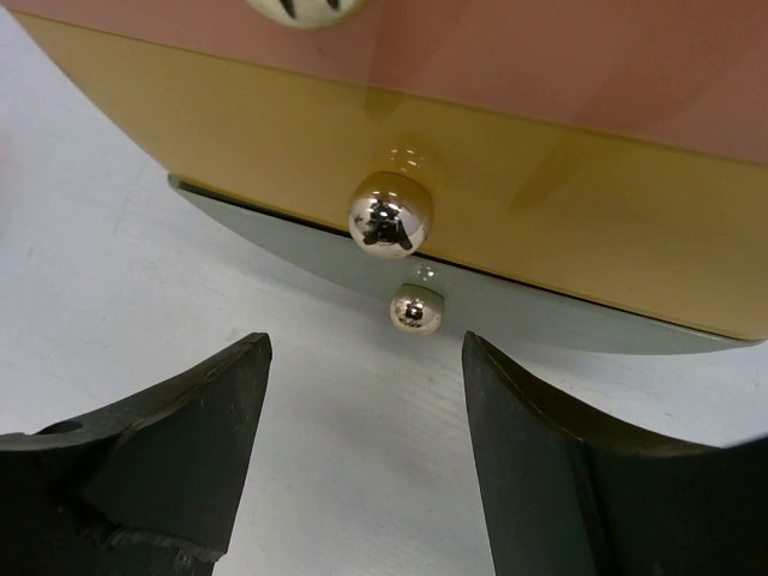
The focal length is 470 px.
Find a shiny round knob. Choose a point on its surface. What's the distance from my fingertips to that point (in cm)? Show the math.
Where the fingertips would meet: pixel (364, 347), depth ≈ 14.9 cm
Shiny round knob: pixel (390, 210), depth ≈ 11.4 cm
Forward = object depth - fingertip depth = 11.4 - 14.9 = -3.5 cm
Right of the fingertips ≈ 0.8 cm
Down from the fingertips ≈ -3.7 cm
Distance = √(forward² + right² + down²) = √((-3.5)² + 0.8² + (-3.7)²) = 5.2 cm
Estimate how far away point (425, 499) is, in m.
0.22
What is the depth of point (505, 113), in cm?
8.6
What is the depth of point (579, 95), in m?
0.08
